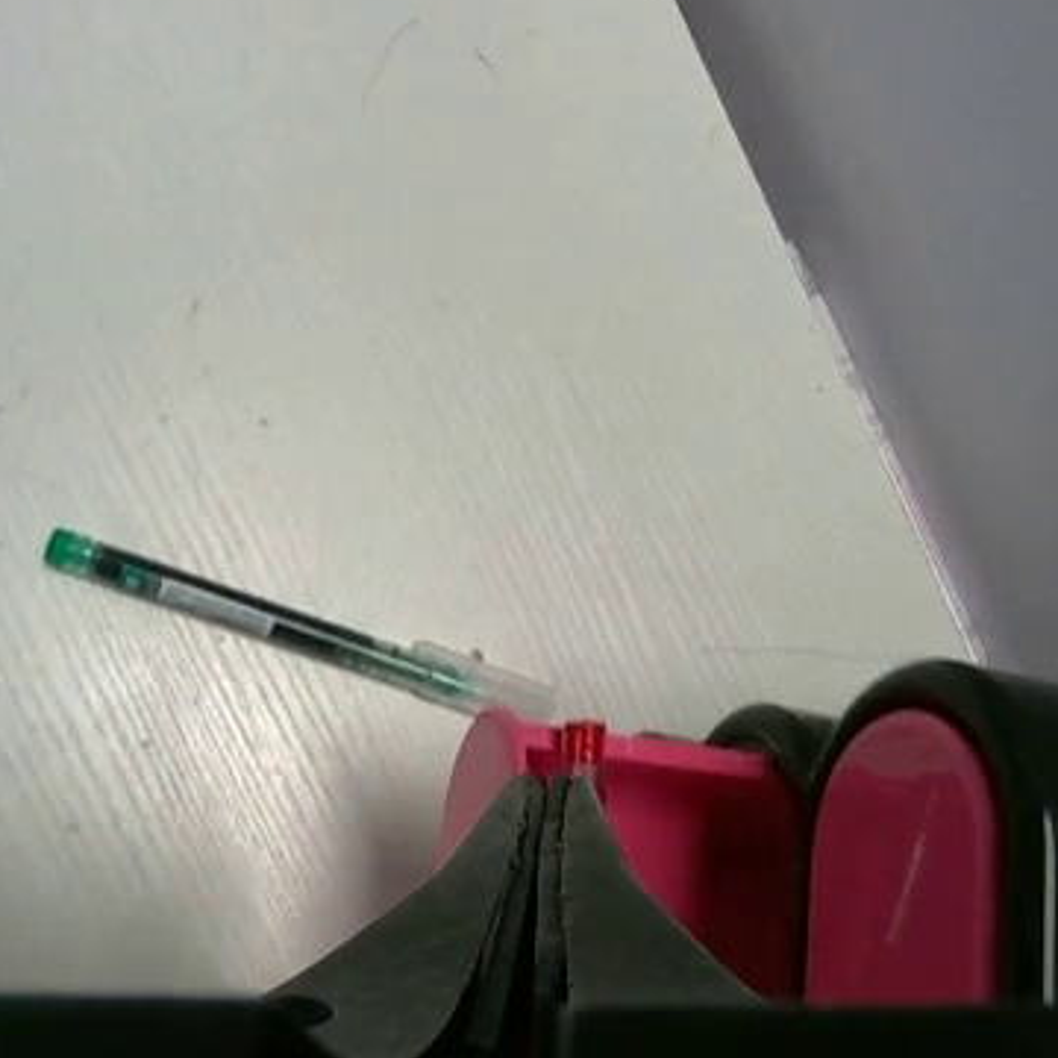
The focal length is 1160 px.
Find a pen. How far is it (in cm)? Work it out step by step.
Pixel: (456, 680)
Opposite edges: (48, 543), (547, 709)
Span in the image = sqrt((547 - 48)^2 + (709 - 543)^2) = 526 px
Actual span: about 14.1 cm
Distance = focal length * actual span / span in the image = 1160 * 14.1 / 526 = 31.1 cm
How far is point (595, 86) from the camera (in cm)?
38.4
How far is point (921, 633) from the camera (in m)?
0.403
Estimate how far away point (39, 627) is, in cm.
29.2
